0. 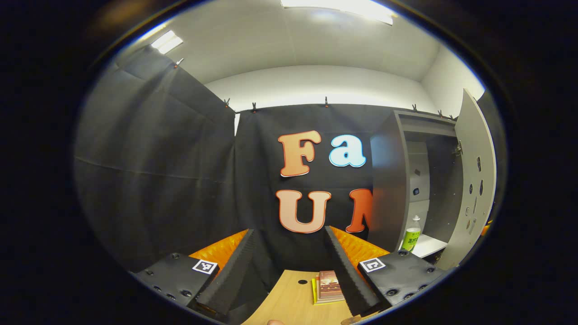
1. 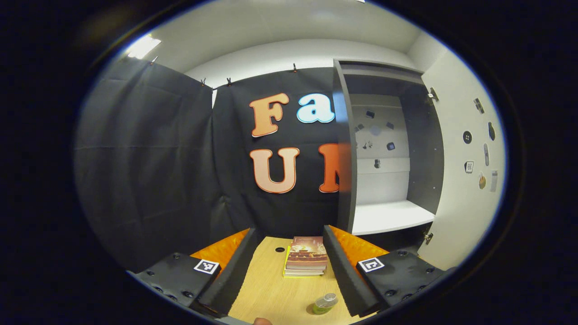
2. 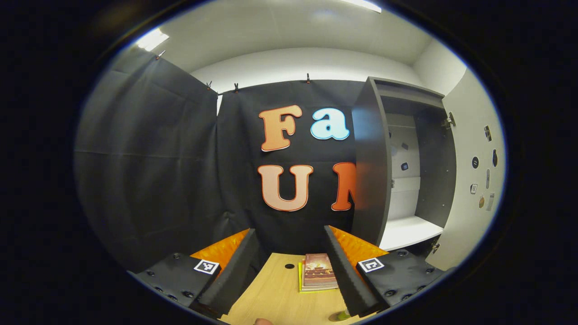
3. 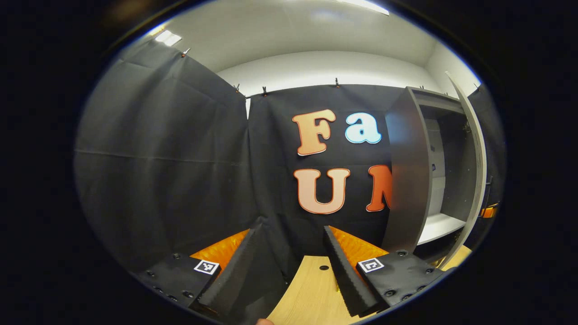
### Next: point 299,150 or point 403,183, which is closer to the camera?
point 403,183

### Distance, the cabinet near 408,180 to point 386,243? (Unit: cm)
43.2 centimetres

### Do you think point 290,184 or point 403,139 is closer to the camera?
point 403,139

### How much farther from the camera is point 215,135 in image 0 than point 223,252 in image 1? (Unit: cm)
70.6 centimetres

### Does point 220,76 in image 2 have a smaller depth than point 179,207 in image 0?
nope

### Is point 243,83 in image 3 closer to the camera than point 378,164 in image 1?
nope

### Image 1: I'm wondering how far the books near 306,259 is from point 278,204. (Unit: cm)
48.3 centimetres

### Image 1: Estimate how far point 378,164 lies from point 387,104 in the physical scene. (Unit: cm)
36.7 centimetres

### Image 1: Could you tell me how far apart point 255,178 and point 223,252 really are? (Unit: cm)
88.5 centimetres

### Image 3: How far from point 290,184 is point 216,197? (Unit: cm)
48.1 centimetres

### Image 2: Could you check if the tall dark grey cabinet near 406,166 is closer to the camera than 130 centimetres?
yep

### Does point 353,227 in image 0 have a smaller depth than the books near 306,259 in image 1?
nope

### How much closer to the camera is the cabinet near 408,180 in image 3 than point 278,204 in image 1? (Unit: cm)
49.6 centimetres

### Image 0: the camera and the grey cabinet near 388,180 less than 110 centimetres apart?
yep

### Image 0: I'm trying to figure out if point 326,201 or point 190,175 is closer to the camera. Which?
point 190,175

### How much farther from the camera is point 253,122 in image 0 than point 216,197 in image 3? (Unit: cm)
44.0 centimetres

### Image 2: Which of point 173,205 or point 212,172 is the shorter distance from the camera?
point 173,205

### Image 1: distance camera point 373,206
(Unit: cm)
55.0 centimetres

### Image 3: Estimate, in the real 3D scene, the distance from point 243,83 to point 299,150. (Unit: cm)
166.9 centimetres

